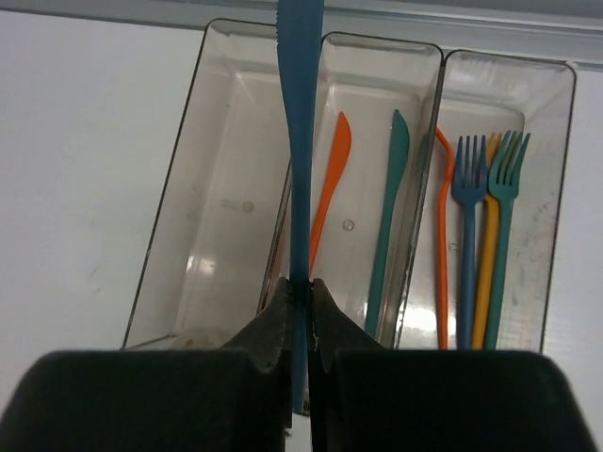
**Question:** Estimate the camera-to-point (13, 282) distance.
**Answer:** 29.8 centimetres

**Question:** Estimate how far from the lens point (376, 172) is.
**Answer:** 27.9 centimetres

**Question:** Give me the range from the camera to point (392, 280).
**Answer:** 26.5 centimetres

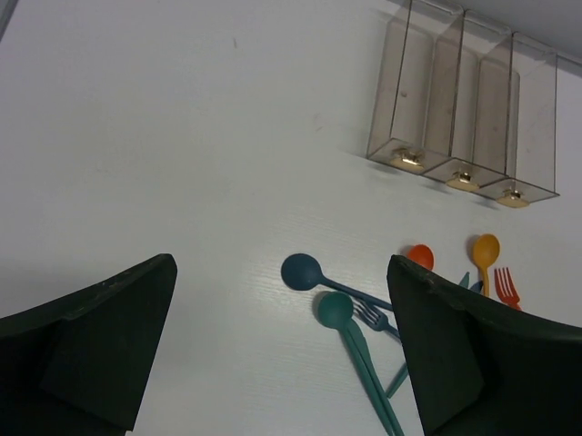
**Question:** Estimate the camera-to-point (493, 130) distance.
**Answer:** 50.7 centimetres

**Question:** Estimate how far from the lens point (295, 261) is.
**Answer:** 39.7 centimetres

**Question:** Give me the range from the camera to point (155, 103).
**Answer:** 39.6 centimetres

